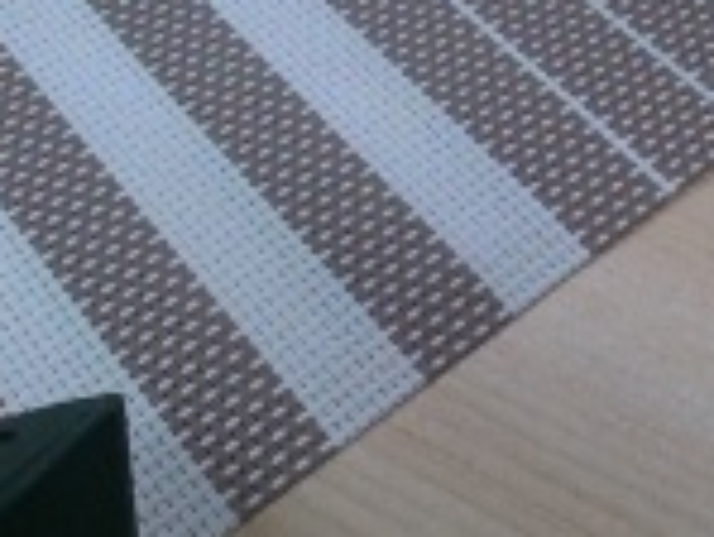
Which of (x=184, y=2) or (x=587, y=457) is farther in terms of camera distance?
(x=184, y=2)

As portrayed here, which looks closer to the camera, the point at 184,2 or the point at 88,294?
the point at 88,294

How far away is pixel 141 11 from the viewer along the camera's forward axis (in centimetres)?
14.1

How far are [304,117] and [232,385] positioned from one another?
35mm

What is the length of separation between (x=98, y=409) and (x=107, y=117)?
6.0cm

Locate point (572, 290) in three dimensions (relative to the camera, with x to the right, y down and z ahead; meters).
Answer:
(0.023, 0.002, 0.111)

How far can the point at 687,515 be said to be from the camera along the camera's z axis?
0.096 m

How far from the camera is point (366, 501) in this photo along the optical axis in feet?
0.336

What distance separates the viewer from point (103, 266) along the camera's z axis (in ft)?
0.398

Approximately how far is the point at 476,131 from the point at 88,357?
50mm

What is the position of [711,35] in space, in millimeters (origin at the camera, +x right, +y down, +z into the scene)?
(44, -29, 127)

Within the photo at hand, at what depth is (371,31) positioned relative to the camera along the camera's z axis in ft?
0.441

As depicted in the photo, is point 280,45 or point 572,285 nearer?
point 572,285

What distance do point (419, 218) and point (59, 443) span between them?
0.181ft

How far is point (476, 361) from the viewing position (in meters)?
0.108

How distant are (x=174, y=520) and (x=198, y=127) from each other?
48mm

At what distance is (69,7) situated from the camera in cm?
14.3

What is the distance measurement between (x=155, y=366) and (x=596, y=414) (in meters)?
0.046

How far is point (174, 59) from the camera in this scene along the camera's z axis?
0.136 meters

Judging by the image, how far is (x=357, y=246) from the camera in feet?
0.387

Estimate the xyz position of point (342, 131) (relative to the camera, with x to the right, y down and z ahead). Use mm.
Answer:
(-1, -16, 127)
